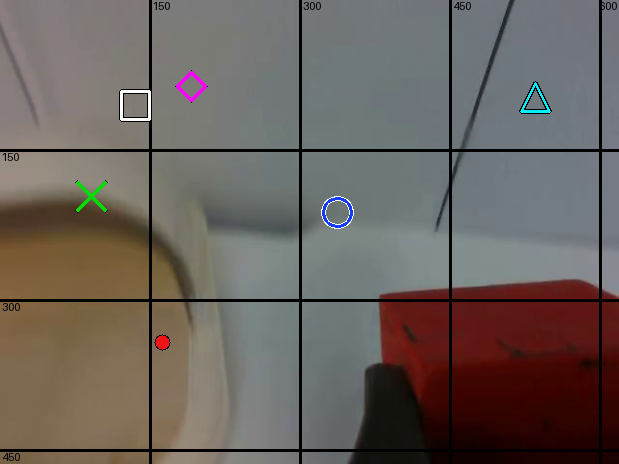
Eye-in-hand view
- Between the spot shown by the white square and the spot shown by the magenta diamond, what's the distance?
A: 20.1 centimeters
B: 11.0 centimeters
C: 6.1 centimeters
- C
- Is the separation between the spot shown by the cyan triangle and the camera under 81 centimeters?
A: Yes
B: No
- A
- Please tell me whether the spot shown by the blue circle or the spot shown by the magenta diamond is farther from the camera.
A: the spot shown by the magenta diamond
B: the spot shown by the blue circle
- B
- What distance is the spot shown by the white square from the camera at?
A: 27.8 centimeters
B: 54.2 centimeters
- B
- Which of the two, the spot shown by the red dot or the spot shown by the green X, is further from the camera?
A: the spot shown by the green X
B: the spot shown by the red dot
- B
